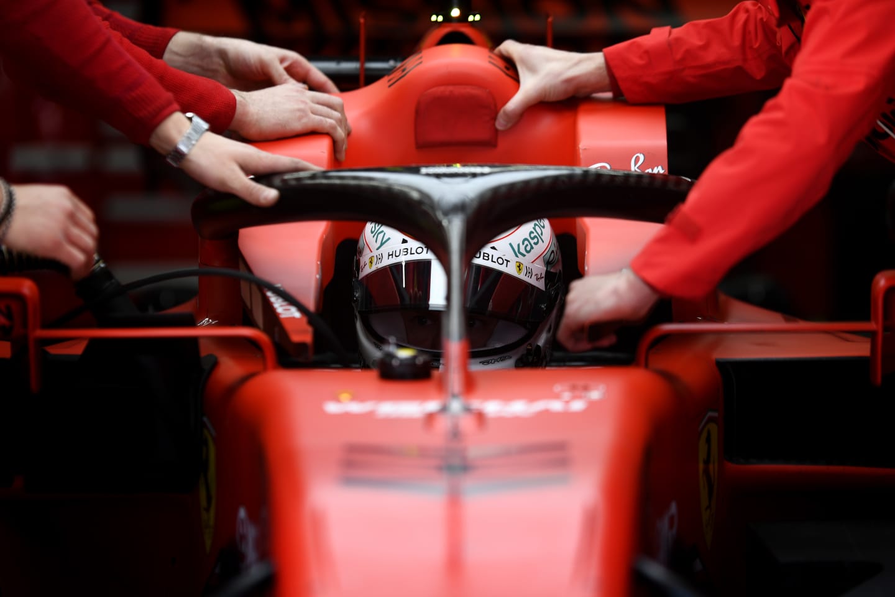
The sponsor decal located at (490, 408) — depth?
a) 4 feet b) 14 feet c) 7 feet
a
For this image, determine the depth of the black cable located at (213, 270).
a) 9 feet b) 4 feet
b
